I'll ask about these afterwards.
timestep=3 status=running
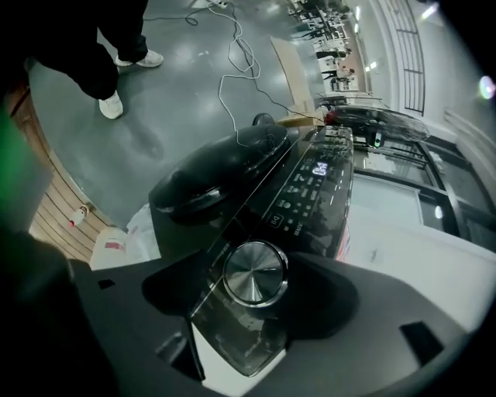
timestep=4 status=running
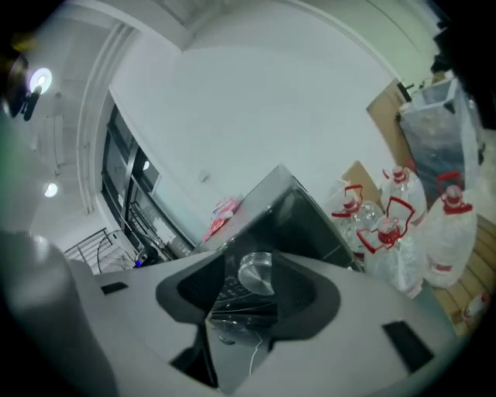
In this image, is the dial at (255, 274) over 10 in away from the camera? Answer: No.
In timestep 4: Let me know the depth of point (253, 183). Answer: 35.2 in.
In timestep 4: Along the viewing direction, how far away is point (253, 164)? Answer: 33.4 in.
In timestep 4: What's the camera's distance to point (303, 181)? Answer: 31.2 in.
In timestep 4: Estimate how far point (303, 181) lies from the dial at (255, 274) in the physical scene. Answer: 31.7 in.
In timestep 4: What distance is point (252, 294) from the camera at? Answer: 5.5 in.
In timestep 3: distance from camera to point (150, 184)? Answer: 15.8 in.
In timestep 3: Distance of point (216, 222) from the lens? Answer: 5.4 in.
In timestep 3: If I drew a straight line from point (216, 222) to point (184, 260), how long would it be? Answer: 3.0 in.
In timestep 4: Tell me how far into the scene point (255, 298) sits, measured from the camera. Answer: 5.4 in.
